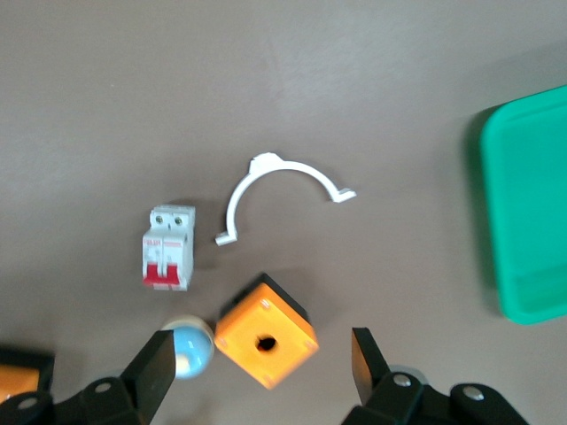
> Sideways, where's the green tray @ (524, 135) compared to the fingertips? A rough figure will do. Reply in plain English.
The arm's lateral step to align the jaws with the green tray @ (524, 135) is 28 cm right.
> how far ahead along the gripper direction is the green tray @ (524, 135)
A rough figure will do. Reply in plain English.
The forward offset of the green tray @ (524, 135) from the gripper's fingertips along the gripper's pointing direction is 22 cm.
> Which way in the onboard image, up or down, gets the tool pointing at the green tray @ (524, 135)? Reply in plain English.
To aim directly at the green tray @ (524, 135), the end effector must shift, in its own camera frame, up.
